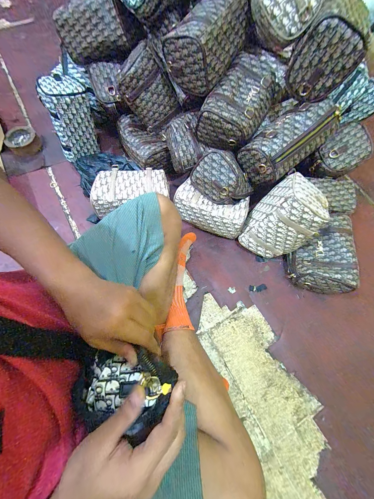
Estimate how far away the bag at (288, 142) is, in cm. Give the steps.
Endpoints: (246, 175), (333, 103)
True size ≈ 29.4 cm
Apparent size = √((333 − 246)² + (175 − 103)²) = 113 px
Focal length ≈ 190 px
Depth = focal length × true size ÷ apparent size = 190 × 29.4 ÷ 113 = 49.4 cm
